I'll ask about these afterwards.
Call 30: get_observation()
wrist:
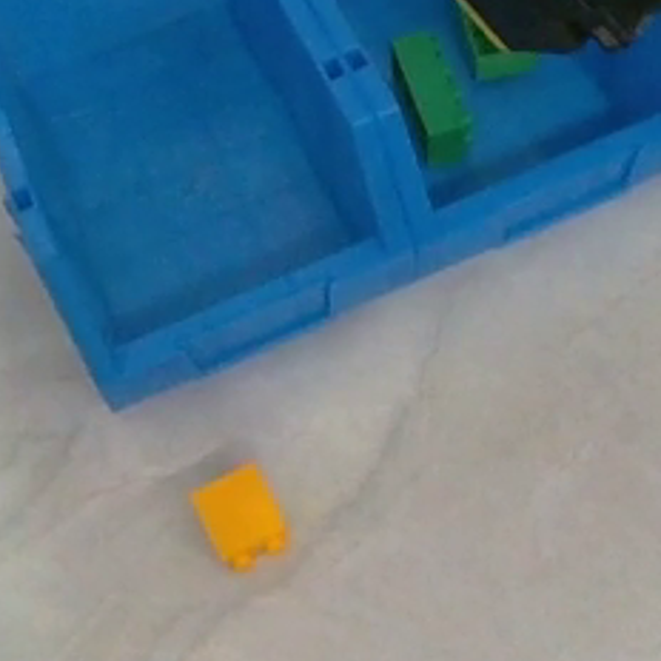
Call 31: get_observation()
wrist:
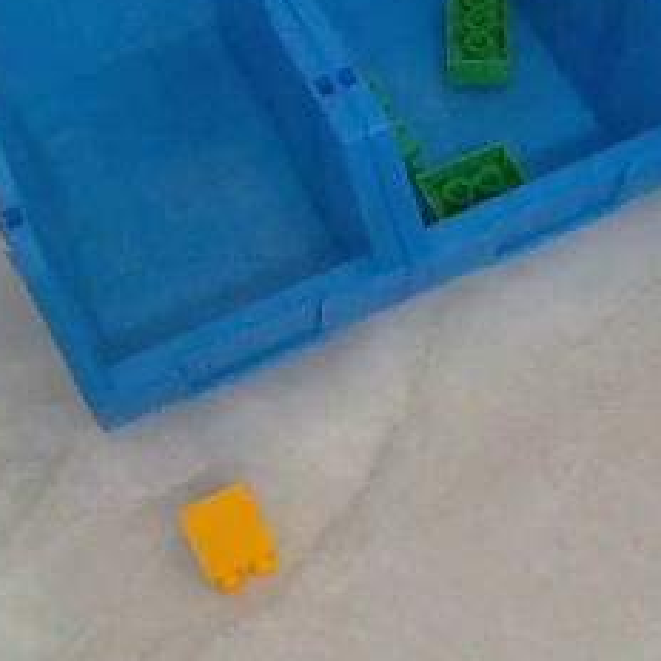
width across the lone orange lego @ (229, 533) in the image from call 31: 0.03 metres
